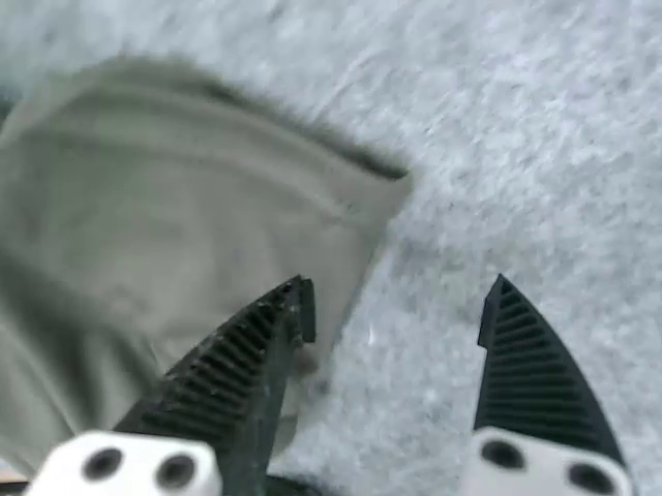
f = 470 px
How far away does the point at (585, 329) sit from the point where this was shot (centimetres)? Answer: 16.0 centimetres
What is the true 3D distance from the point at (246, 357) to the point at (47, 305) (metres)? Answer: 0.108 metres
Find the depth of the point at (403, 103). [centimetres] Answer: 12.7 centimetres
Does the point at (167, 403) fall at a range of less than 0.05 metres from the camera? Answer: no
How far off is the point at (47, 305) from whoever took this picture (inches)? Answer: 6.8 inches
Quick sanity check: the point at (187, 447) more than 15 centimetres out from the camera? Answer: no
